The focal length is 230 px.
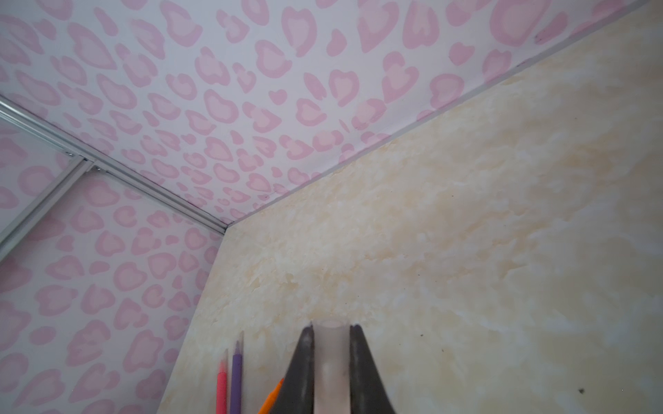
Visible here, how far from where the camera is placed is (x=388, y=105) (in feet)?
1.476

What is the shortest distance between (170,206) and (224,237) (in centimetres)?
19.0

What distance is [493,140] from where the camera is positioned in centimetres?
31.9

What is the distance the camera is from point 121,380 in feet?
1.841

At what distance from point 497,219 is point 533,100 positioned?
0.571 feet

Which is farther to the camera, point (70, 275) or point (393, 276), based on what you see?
point (70, 275)

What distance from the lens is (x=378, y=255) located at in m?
0.349

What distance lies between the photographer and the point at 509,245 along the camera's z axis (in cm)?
24.9

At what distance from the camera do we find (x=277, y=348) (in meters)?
0.387

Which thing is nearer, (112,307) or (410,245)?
(410,245)

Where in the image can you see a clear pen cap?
(330, 358)

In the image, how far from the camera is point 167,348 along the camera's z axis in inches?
25.41

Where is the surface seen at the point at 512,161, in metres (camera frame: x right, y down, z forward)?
(0.228, -0.054, 0.290)

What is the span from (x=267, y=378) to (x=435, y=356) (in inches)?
10.65

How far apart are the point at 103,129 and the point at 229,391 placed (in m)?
0.637

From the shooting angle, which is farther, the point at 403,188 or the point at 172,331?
the point at 172,331

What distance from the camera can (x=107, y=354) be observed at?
55.6cm

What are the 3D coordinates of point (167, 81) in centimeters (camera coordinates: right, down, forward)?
(-32.4, -23.6, 46.2)
